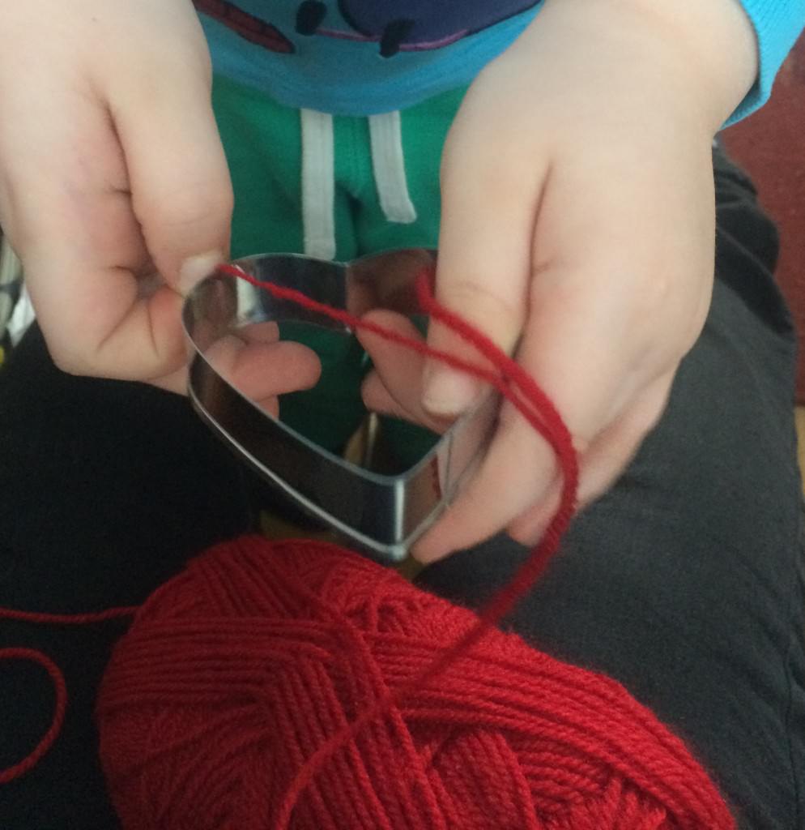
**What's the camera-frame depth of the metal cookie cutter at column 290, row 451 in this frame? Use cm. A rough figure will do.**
~22 centimeters.

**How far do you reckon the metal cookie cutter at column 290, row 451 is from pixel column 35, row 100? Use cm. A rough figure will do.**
~8 centimeters.

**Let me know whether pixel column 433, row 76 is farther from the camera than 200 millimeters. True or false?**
True.

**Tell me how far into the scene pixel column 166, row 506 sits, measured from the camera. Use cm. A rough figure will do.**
~33 centimeters.

